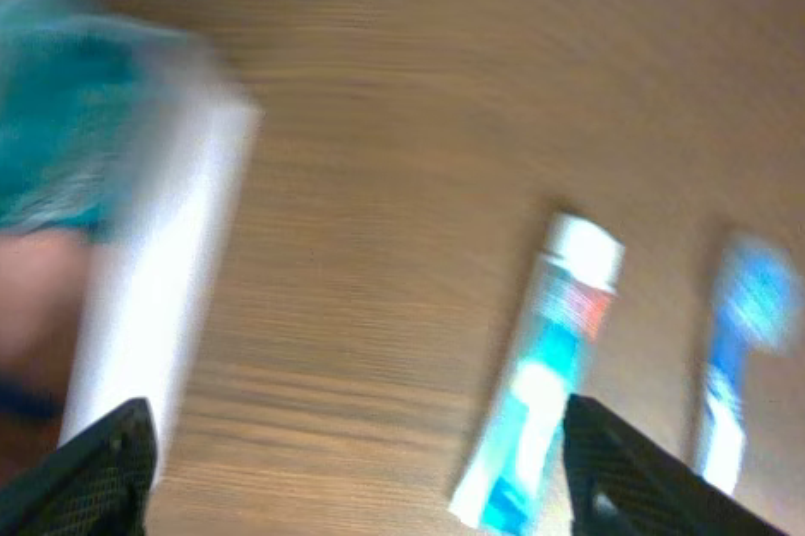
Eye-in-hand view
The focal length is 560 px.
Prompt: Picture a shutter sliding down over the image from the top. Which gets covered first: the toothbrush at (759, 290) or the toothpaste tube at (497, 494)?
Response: The toothbrush.

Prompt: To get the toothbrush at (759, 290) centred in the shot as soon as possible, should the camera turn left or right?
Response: Right.

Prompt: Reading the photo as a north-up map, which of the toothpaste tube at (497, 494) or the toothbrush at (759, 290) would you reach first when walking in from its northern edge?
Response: The toothbrush.

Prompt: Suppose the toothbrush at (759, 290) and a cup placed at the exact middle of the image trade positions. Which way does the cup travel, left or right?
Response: Right.

